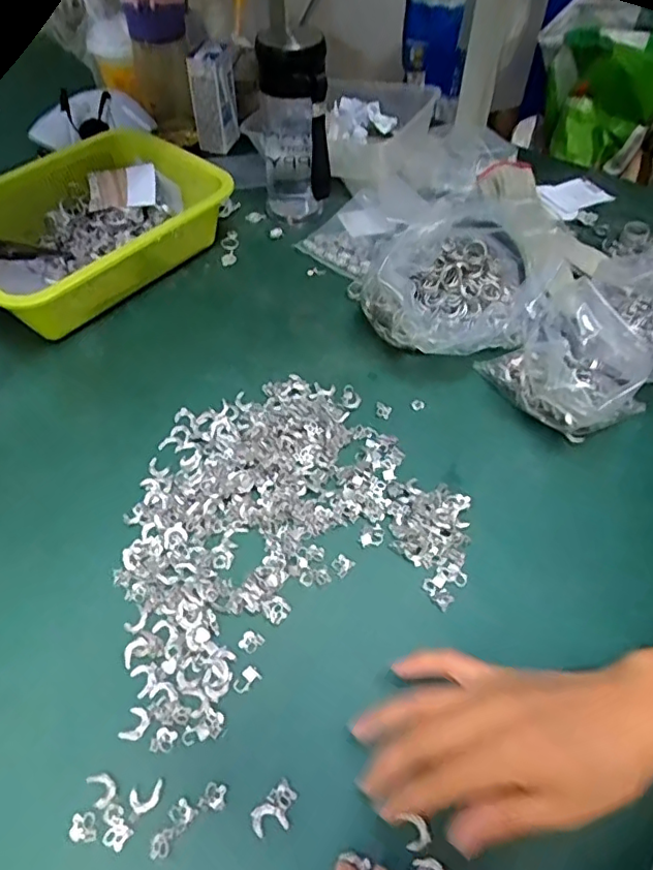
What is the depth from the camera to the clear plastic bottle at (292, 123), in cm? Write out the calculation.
Opposite edges: (283, 23), (291, 223)
True span parallel to the image plane ≈ 21.3 cm
Apparent span = √((291 − 283)² + (223 − 23)²) = 200 px
Focal length ≈ 600 px
Depth = focal length × true span / apparent span = 600 × 21.3 / 200 = 63.9 cm
